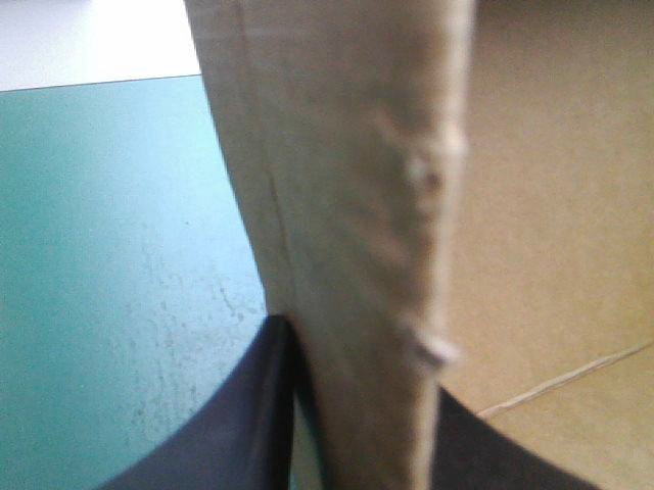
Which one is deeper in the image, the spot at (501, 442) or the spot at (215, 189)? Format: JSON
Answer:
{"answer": "spot at (215, 189)"}
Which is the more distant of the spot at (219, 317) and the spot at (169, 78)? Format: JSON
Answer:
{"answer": "spot at (169, 78)"}
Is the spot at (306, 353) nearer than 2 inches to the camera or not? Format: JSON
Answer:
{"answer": false}
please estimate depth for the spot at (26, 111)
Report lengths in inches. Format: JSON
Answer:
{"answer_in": 18.9}
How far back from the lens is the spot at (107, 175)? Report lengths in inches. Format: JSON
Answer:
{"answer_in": 18.1}
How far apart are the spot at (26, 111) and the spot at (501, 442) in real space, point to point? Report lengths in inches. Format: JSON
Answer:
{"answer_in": 20.8}
